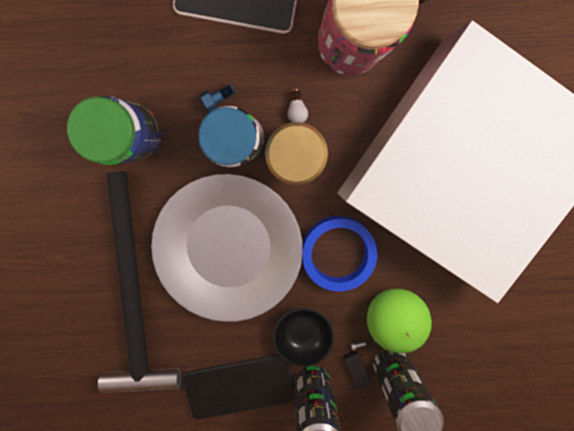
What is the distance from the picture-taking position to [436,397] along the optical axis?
24.27 inches

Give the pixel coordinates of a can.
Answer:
[408, 397]

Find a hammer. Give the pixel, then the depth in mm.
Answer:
[131,303], 564 mm

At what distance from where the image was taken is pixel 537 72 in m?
0.46

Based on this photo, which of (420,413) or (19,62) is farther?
(19,62)

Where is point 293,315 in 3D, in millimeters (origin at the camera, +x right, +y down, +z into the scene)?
(8, 140, 587)

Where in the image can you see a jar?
(113, 130)

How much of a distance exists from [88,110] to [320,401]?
0.43 metres

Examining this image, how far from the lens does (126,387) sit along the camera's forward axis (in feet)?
1.91

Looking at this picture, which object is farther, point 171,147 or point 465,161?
point 171,147

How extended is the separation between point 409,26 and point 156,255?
0.41m

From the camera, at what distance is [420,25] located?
528mm

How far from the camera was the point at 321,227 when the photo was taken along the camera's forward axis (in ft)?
1.80

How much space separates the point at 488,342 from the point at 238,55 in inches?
20.84

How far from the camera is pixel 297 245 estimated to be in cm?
55.9

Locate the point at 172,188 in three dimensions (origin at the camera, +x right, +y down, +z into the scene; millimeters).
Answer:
(-156, -36, 563)

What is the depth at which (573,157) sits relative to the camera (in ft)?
1.55

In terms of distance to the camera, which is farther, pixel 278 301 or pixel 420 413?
pixel 278 301

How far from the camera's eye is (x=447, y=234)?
1.601ft

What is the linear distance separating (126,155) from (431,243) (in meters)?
0.37
